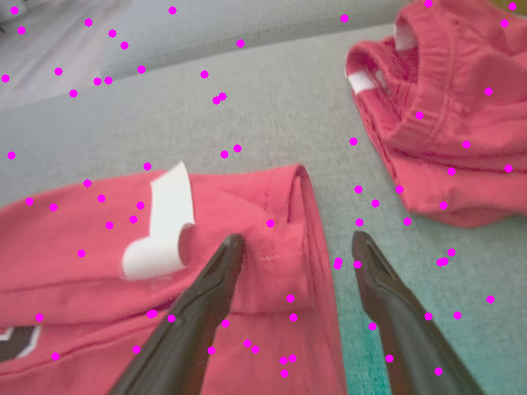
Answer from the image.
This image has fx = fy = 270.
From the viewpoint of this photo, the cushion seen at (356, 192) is 14.5 cm away.
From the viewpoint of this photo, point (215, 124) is 20.6 cm away.
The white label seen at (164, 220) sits 13.2 cm from the camera.
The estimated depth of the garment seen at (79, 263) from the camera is 13.2 cm.
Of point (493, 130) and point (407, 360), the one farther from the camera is point (493, 130).
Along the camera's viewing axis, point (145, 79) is 29.6 cm out.
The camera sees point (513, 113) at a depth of 11.0 cm.
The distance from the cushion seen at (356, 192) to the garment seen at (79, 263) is 14.1 cm.
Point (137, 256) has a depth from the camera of 12.1 cm.
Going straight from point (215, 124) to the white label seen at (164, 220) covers 9.9 cm.
